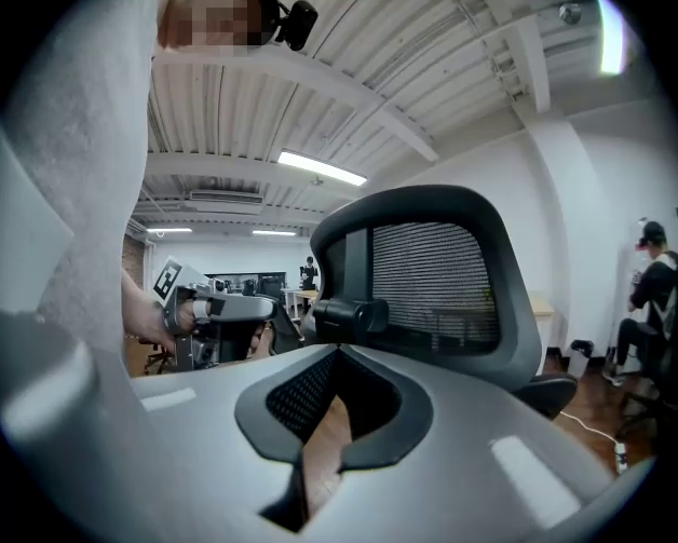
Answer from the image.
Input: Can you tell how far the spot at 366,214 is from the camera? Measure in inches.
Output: Around 6.6 inches
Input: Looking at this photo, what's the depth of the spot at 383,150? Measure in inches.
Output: Around 82.8 inches
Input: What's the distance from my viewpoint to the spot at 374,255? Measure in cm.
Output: Around 17.7 centimeters
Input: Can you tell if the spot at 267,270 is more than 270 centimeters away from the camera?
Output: Yes
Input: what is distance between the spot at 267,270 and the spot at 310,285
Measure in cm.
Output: Around 168.0 centimeters
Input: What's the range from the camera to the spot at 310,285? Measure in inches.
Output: Around 154.0 inches
